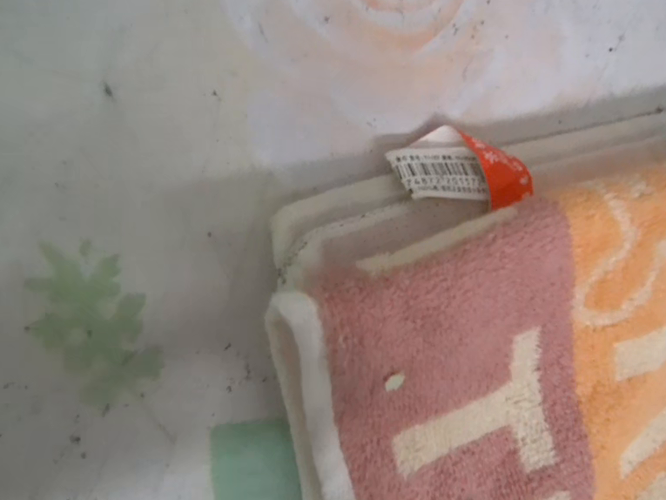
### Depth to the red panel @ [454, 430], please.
13.2 centimeters.

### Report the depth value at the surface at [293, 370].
11.8 centimeters.

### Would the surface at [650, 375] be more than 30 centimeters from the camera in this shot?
No.

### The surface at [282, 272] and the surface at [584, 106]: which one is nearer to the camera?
The surface at [282, 272].

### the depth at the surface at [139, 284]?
13.3 centimeters.

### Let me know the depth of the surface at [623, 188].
14.2 centimeters.

